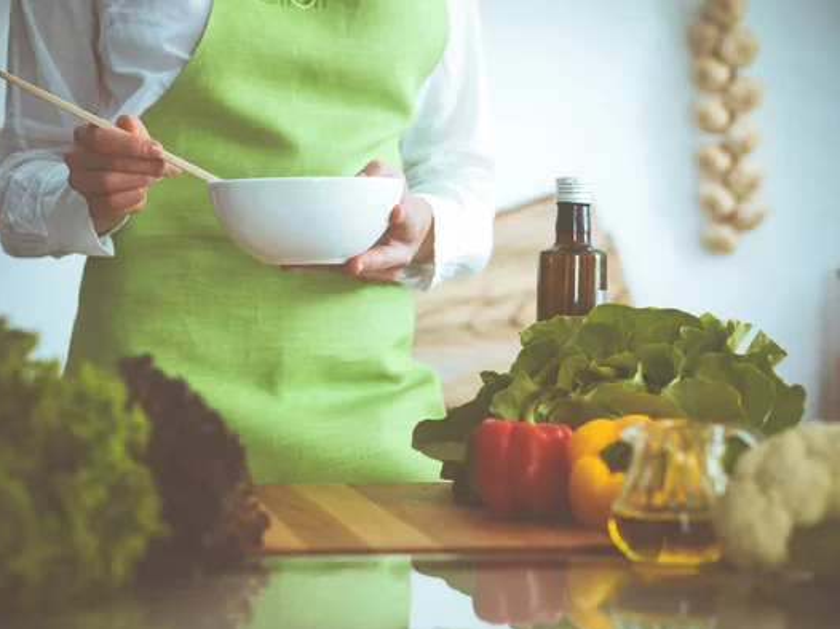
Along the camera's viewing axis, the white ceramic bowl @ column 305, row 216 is 1.67 metres out.
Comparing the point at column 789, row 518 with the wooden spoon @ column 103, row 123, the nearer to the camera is the point at column 789, row 518.
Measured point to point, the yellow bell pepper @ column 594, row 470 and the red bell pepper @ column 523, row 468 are 0.07 metres apart.
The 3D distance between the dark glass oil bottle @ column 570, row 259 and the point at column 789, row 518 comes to 0.52 metres.
